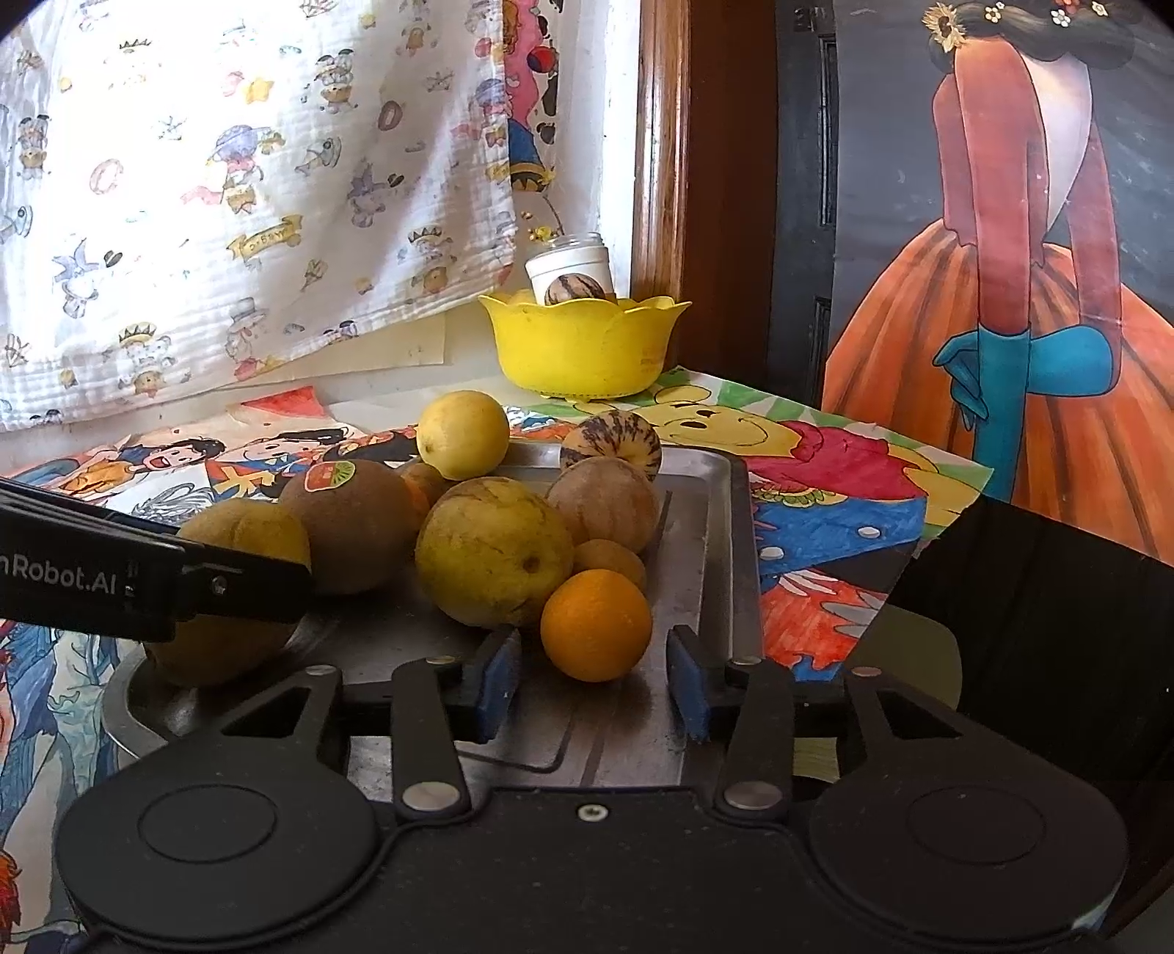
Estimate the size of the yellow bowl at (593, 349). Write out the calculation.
Real size: about 16.7 cm
Edge pixels: (496, 342), (666, 349)
Apparent size = sqrt((666 - 496)^2 + (349 - 342)^2) = 170 px
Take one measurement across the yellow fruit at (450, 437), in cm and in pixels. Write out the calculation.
Real size: about 5.6 cm
Edge pixels: (417, 446), (508, 423)
Apparent size = sqrt((508 - 417)^2 + (446 - 423)^2) = 94 px
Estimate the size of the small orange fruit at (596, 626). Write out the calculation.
Real size: about 3.0 cm
Edge pixels: (552, 662), (640, 592)
Apparent size = sqrt((640 - 552)^2 + (662 - 592)^2) = 112 px
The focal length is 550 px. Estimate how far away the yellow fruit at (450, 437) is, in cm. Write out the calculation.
Distance from the camera = focal length * real size / apparent size = 550 * 5.6 / 94 = 32.8 cm
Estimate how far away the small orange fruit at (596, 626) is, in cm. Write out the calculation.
Distance from the camera = focal length * real size / apparent size = 550 * 3.0 / 112 = 14.7 cm
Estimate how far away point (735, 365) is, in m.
0.745
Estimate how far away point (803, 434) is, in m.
0.462
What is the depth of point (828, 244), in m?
0.658
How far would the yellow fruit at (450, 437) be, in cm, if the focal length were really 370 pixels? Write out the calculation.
Distance from the camera = focal length * real size / apparent size = 370 * 5.6 / 94 = 22.0 cm
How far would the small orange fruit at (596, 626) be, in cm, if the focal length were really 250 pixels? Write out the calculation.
Distance from the camera = focal length * real size / apparent size = 250 * 3.0 / 112 = 6.7 cm
